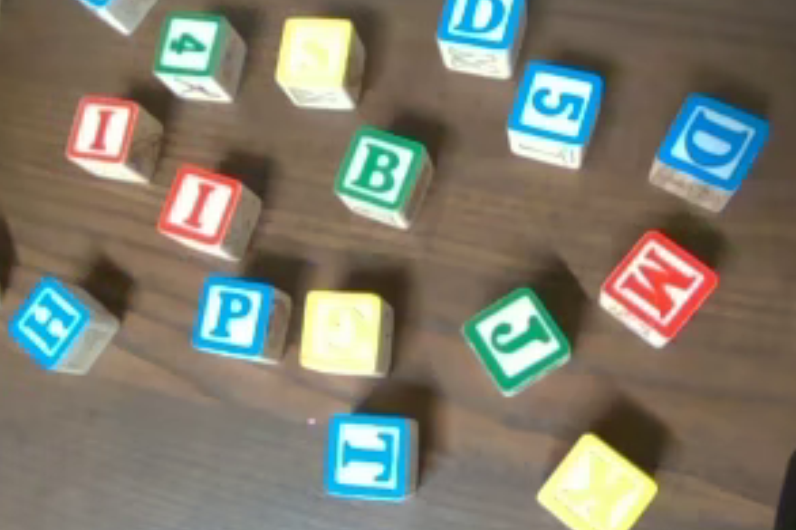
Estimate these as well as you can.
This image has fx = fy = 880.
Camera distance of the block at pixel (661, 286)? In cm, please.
31.5

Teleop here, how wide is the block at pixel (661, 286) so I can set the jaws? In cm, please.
3.1

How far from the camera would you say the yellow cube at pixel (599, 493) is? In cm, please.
30.6

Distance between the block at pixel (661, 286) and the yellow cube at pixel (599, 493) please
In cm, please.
7.6

